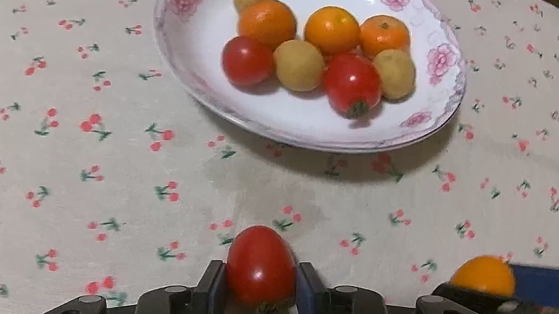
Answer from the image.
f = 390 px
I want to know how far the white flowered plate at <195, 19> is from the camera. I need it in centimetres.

22.6 centimetres

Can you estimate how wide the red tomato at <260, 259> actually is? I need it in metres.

0.026 metres

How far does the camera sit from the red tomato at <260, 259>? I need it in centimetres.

14.4 centimetres

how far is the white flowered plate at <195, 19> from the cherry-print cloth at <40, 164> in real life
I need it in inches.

4.9 inches

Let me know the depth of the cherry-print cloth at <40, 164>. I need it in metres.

0.186 metres

